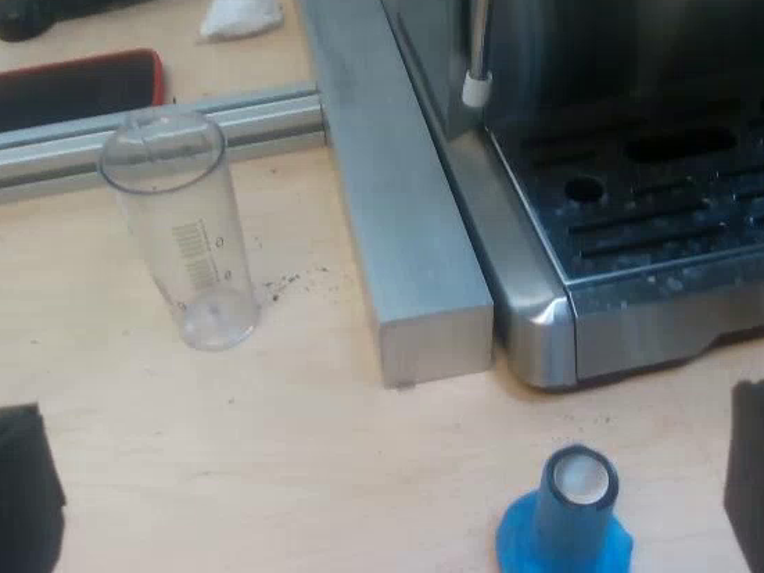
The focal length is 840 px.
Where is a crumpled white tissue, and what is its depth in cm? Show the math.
Position in the image: (241, 11)
Endpoints: (206, 13), (277, 1)
Size in the image = √((277 - 206)² + (13 - 1)²) = 72 px
True size ≈ 5.2 cm
Distance from the camera = focal length · true size / size in the image = 840 · 5.2 / 72 = 60.7 cm
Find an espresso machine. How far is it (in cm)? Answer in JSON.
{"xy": [656, 199], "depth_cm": 38.7}
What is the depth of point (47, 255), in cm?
47.5
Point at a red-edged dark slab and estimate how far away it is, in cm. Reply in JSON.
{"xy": [47, 95], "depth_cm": 55.9}
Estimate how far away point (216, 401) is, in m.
0.40
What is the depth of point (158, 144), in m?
0.37
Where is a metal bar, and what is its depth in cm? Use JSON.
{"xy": [394, 183], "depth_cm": 41.5}
